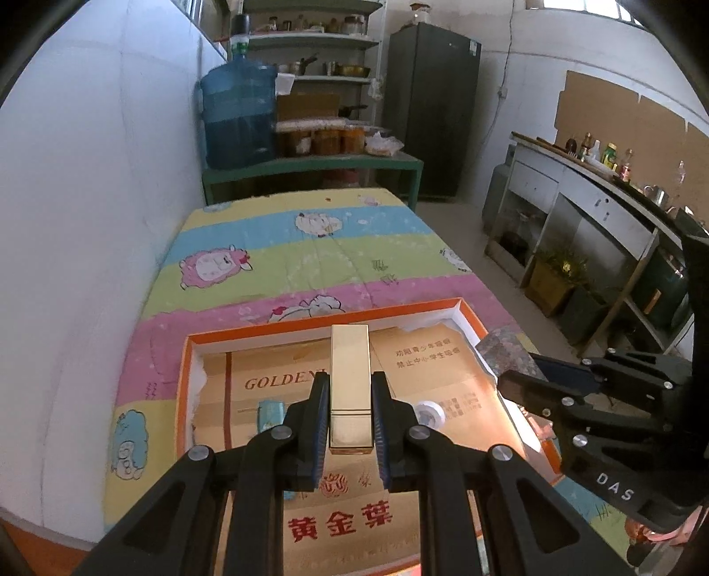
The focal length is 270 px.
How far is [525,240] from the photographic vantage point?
125.3cm

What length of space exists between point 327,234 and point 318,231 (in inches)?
0.75

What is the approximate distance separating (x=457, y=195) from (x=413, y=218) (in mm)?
1977

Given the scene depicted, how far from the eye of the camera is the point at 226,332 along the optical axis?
241mm

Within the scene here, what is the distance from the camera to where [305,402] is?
0.330 ft

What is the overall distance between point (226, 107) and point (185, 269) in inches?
26.01

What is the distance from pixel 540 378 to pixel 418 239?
1.212 ft

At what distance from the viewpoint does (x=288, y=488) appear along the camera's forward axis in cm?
6.7

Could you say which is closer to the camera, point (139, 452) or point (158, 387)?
point (139, 452)

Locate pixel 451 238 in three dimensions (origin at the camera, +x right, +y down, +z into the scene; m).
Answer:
(0.625, -0.443, 1.579)

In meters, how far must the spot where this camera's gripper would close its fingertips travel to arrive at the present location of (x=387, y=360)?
0.14

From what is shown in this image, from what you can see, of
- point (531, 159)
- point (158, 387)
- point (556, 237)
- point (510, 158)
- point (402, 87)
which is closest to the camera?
point (158, 387)

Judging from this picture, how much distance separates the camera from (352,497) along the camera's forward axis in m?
0.17

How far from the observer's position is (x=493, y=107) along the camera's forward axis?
4.739 feet

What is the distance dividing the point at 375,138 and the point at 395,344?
898mm

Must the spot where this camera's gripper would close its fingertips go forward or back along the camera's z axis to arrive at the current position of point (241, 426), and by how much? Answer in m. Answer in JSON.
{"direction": "forward", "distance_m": 0.067}

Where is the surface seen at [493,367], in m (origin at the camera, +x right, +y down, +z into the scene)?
(0.086, 0.035, 0.146)

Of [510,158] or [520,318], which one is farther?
[510,158]

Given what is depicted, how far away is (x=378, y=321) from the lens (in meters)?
0.28

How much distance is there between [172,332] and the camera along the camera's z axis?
0.888 ft

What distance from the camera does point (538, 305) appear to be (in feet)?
3.72

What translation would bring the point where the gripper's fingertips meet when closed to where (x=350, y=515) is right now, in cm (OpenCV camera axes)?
(0.0, 11.6, 2.7)

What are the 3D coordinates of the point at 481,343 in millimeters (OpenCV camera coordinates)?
(79, 21, 152)

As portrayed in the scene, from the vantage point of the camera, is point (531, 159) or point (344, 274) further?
point (531, 159)

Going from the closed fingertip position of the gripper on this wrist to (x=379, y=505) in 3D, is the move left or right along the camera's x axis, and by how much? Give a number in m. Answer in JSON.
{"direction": "right", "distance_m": 0.021}

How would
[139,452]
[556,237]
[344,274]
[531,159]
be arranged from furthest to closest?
[556,237]
[531,159]
[344,274]
[139,452]

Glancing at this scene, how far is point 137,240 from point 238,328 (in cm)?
26.1
